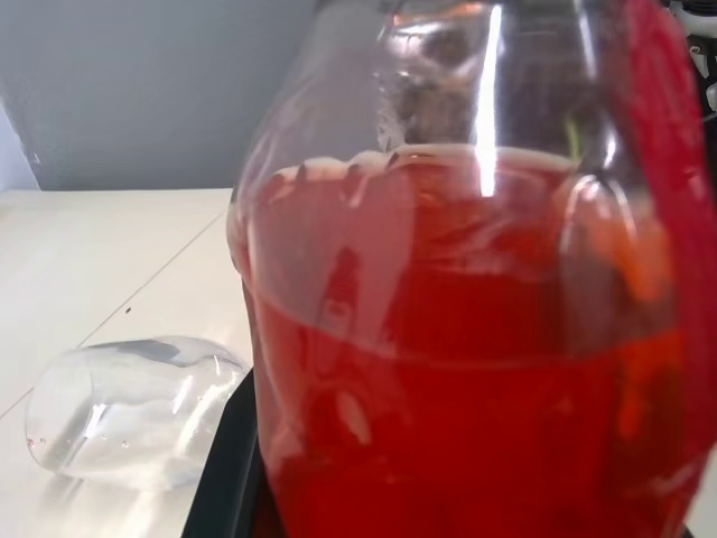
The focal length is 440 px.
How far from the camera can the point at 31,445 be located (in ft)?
0.736

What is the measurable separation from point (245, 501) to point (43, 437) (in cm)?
23.0

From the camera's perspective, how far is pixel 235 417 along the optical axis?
0.225ft

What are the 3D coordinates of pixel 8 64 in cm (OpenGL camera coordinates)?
(-49.3, 29.1, -61.4)

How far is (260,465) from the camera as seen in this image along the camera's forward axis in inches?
2.49

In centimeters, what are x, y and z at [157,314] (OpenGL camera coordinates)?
(-16.0, -3.5, -34.9)

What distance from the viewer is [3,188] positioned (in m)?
0.690

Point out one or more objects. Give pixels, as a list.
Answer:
- glass [130,409]
- bottle [471,336]

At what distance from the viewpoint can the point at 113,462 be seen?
0.218 m

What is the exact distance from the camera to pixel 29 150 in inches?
26.75

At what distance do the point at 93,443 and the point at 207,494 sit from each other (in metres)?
0.213

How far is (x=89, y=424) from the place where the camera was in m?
0.234

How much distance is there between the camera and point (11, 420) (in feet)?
0.823

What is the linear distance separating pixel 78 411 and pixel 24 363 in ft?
0.367

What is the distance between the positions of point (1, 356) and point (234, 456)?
1.154 feet
